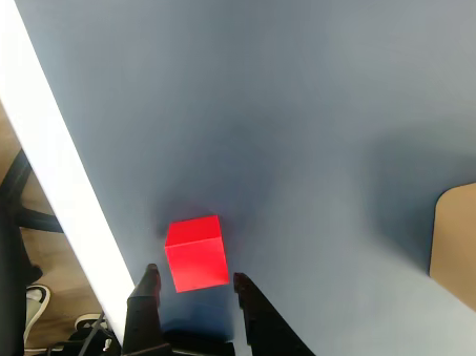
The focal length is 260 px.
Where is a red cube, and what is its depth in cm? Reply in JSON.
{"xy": [194, 244], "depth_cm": 13.8}
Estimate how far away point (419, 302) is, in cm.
19.1
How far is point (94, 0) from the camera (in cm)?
14.2
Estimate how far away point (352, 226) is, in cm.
17.6
